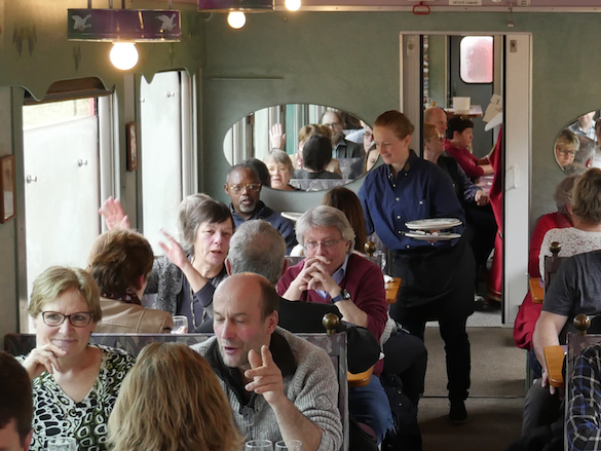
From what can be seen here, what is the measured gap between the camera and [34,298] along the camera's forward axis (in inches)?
177

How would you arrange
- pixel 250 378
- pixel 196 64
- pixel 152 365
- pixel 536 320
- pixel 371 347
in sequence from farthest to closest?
pixel 196 64 > pixel 536 320 > pixel 371 347 > pixel 250 378 > pixel 152 365

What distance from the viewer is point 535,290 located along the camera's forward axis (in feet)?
23.4

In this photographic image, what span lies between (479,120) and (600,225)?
234 inches

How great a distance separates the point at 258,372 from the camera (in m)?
4.03

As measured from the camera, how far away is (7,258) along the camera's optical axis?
6.04 metres

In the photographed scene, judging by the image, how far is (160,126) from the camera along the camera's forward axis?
369 inches

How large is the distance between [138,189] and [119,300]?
120 inches

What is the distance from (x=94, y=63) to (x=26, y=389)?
15.6 feet

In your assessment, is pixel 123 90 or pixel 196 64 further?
pixel 196 64

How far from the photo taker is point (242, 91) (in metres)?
10.1

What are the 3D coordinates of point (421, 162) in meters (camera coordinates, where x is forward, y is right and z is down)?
(8.29, 0.74, -0.39)

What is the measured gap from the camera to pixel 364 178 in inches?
368

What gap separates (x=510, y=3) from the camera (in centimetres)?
969

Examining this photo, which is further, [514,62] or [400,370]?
[514,62]

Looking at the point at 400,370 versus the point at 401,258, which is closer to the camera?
the point at 400,370

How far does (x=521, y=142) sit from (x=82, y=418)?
6.13m

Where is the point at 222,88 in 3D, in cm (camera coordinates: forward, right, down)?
(1011, -56, -100)

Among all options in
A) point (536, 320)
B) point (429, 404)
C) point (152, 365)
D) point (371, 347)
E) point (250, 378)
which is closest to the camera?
point (152, 365)

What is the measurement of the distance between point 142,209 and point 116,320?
3.52 meters

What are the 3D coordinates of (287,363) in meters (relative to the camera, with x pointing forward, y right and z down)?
(4.40, -0.04, 0.45)

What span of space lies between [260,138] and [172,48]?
1.55 meters

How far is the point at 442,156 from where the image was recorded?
1087cm
